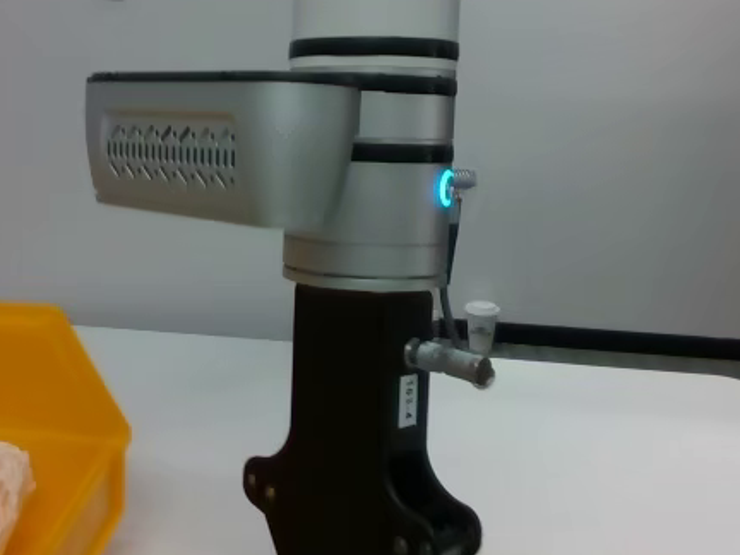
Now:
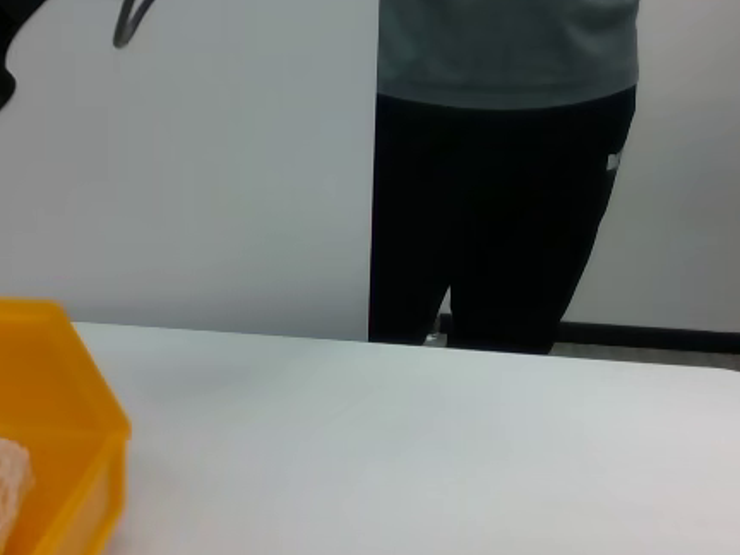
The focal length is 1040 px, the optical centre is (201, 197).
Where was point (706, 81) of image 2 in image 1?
[707, 87]
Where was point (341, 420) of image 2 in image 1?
hidden
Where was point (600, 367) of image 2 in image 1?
[598, 374]
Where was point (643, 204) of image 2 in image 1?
[643, 209]
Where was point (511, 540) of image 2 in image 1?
[508, 546]
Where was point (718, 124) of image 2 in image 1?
[718, 130]
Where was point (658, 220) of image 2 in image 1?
[658, 225]
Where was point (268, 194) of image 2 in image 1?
hidden
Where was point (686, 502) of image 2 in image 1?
[682, 510]
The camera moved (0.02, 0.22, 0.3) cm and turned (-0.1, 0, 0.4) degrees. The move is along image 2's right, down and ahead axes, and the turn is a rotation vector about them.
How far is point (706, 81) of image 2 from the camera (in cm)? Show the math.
Match in image 1: (707, 87)
Lens distortion: small
Corrected for the turn = (707, 87) rotated by (0.1, 0, -0.4) degrees = (706, 82)
Disparity in y = 82 - 81 = 1 px, too small to triangulate
Depth: about 240.1 cm
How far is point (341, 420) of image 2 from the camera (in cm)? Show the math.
Match in image 1: hidden, so can't triangulate
Depth: about 63.4 cm
